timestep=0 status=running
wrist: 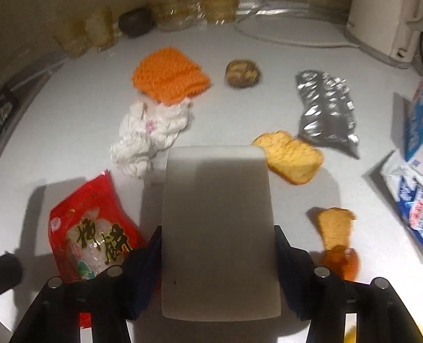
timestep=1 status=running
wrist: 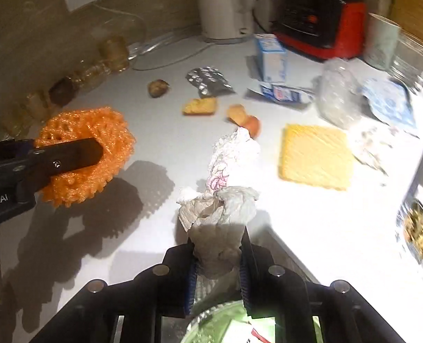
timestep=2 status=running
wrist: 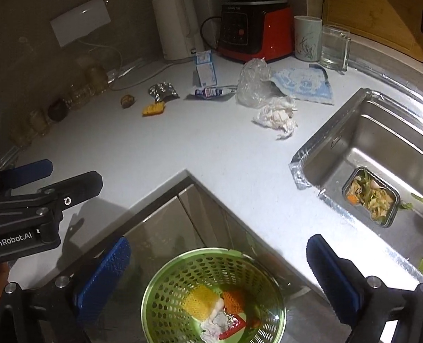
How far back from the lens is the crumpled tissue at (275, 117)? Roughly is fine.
It's roughly 34 cm from the lens.
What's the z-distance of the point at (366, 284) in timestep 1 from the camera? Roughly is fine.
Somewhere near 15 cm.
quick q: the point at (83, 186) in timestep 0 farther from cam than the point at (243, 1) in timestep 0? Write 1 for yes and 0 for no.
0
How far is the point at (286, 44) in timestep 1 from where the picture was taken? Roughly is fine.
About 46 cm from the camera.
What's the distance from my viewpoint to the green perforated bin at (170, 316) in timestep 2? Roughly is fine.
About 41 cm.
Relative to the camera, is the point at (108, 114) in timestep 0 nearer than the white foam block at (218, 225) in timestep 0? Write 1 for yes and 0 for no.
0
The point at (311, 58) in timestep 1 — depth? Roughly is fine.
41 cm or so.
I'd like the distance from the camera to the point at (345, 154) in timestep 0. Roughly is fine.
16 cm from the camera.
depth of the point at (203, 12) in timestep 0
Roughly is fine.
Somewhere near 33 cm.
